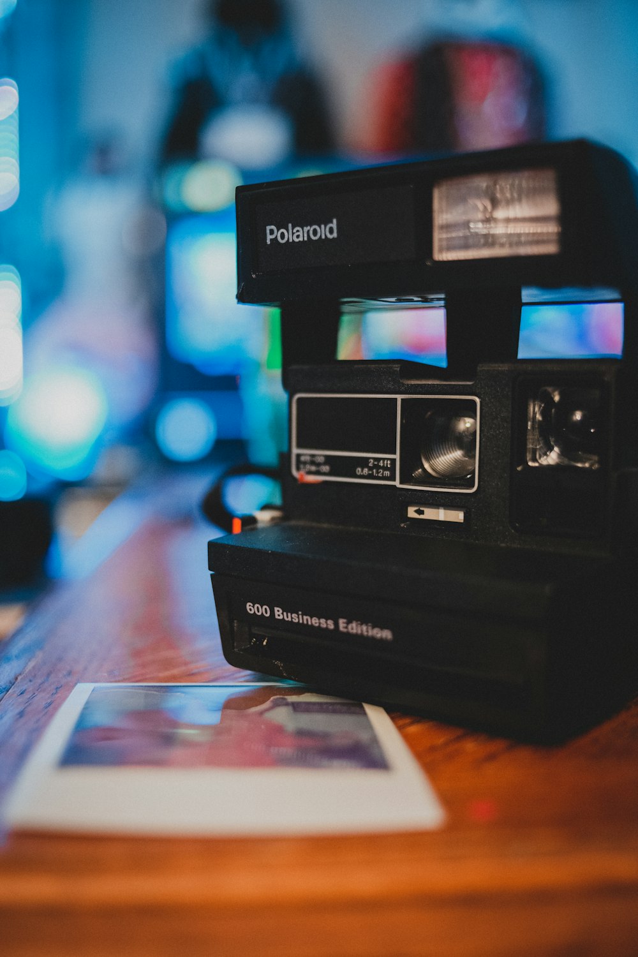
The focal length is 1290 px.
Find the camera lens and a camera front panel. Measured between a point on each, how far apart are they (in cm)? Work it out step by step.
Camera lens: pixel (439, 442), depth ≈ 39.0 cm
Camera front panel: pixel (459, 455), depth ≈ 38.8 cm
Difference across the image ≈ 0.7 cm
Depth difference = 39.0 - 38.8 = 0.2 cm
Distance = sqrt(difference across the image^2 + depth difference^2) = sqrt(0.7^2 + 0.2^2) = 0.7 cm
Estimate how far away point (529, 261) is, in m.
0.347
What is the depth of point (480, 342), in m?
0.397
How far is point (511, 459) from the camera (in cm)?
36.9
